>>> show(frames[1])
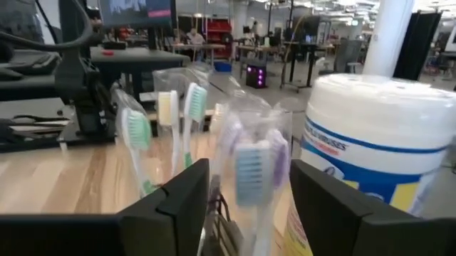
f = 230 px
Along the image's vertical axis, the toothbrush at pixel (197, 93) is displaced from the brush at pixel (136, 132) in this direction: up.
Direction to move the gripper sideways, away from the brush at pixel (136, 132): right.
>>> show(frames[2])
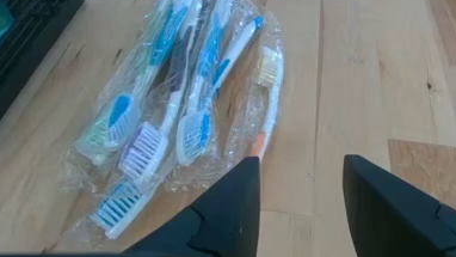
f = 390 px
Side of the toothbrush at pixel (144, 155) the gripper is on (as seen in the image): right
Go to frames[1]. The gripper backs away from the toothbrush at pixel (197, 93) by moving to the right.
